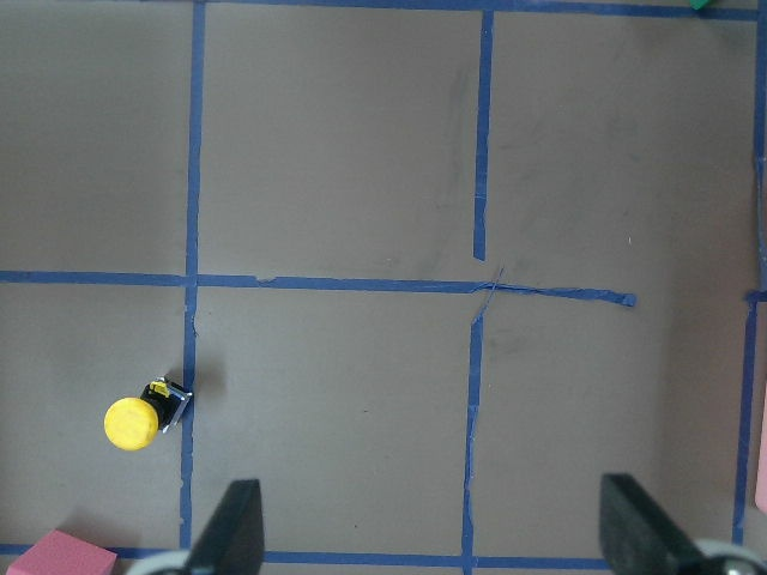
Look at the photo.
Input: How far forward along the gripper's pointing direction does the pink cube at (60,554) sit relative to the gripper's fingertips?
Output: The along-axis distance from the fingertips to the pink cube at (60,554) works out to 25.8 centimeters.
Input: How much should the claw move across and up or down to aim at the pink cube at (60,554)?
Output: For a straight-on approach to the pink cube at (60,554), shift the end effector 27.3 centimeters to the left and 18.1 centimeters down.
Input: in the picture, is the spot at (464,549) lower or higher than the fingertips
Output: The spot at (464,549) is lower in the picture.
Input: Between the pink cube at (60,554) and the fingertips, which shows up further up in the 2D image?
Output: The fingertips are further up in the 2D image.
